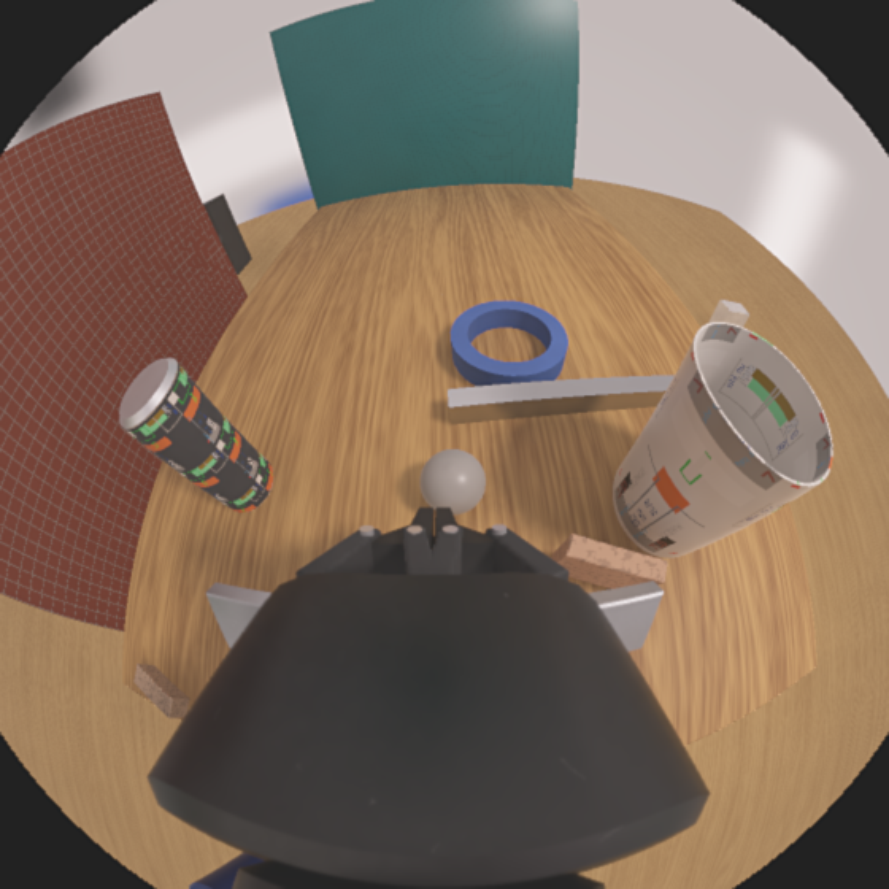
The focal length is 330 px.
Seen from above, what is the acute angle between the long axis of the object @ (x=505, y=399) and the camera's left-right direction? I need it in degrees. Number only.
4
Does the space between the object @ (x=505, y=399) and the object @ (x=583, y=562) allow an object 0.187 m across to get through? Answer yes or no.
No.
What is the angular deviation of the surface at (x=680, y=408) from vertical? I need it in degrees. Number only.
1
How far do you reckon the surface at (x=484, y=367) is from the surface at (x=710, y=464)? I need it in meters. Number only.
0.184
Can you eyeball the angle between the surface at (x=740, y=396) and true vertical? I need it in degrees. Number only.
2
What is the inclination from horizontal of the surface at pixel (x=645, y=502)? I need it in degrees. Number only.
88
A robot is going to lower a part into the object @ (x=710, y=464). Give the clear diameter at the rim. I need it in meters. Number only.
0.096
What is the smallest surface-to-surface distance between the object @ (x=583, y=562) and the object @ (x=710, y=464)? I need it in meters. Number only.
0.019
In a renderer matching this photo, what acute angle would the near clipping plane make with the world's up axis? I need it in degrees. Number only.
58
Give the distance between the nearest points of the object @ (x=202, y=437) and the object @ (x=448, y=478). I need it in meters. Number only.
0.126
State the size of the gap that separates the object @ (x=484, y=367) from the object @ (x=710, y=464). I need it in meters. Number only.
0.091
